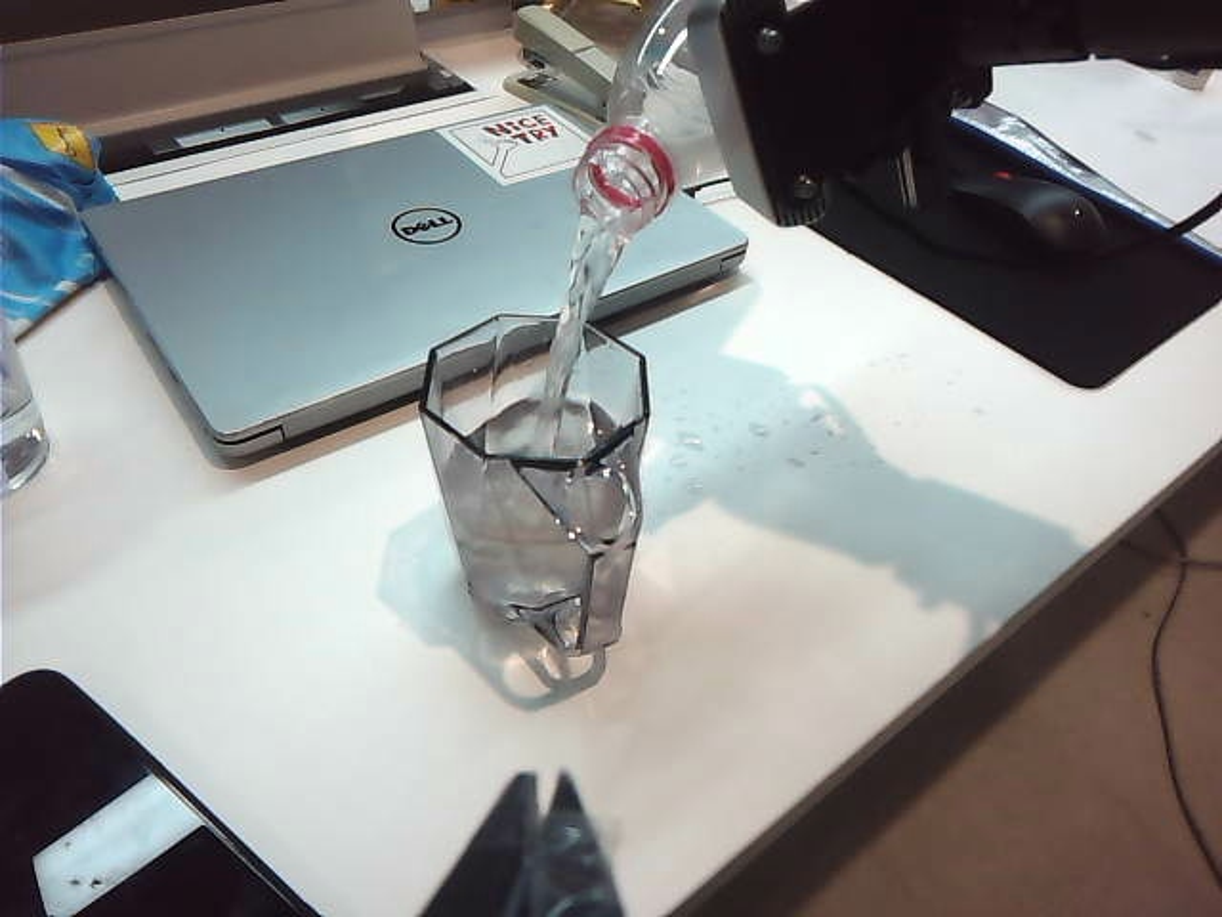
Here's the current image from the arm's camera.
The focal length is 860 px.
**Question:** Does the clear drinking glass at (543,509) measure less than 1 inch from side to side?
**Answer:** No.

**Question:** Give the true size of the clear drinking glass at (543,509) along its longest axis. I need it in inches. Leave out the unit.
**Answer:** 4.5

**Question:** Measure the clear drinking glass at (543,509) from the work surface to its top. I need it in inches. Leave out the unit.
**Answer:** 4.0

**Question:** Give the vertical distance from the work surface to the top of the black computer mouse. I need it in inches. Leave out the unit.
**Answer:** 1.2

